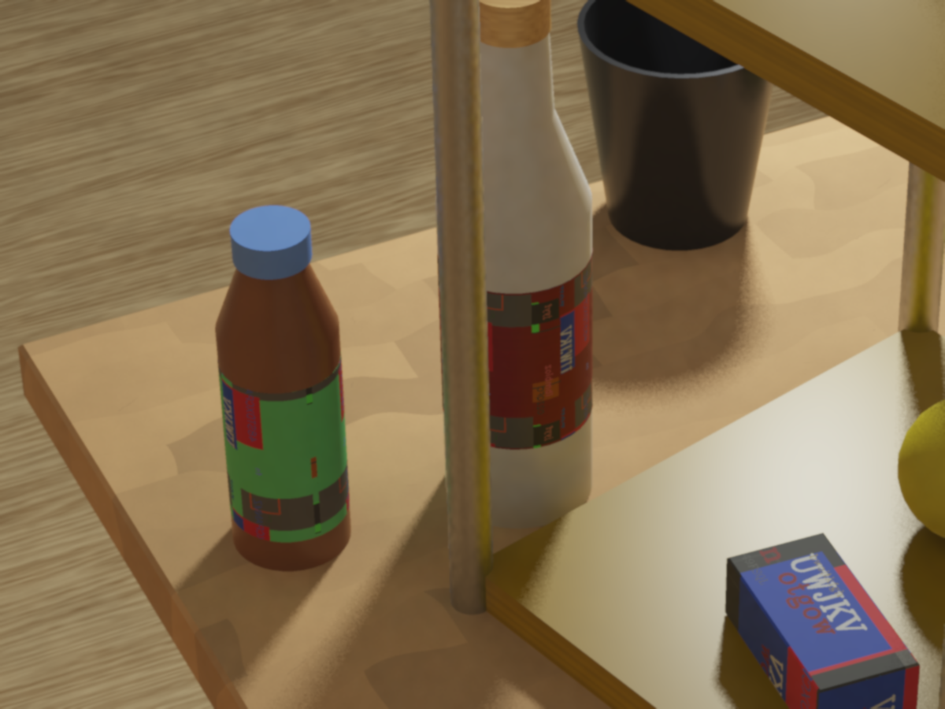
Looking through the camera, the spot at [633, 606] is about 1.25 m away.
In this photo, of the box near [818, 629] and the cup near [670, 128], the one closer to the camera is the box.
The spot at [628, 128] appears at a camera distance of 1.43 m.
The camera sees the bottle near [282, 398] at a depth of 1.25 m.
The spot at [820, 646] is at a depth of 1.19 m.
